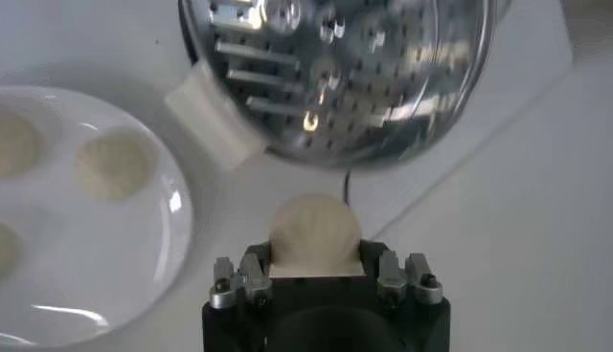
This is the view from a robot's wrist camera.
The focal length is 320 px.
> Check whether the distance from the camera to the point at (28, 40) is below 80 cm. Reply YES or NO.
YES
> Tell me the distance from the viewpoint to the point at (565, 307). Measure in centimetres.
About 78.3 cm.
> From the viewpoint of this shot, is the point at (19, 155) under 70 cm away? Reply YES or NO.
YES
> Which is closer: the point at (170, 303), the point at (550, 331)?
The point at (170, 303) is closer.
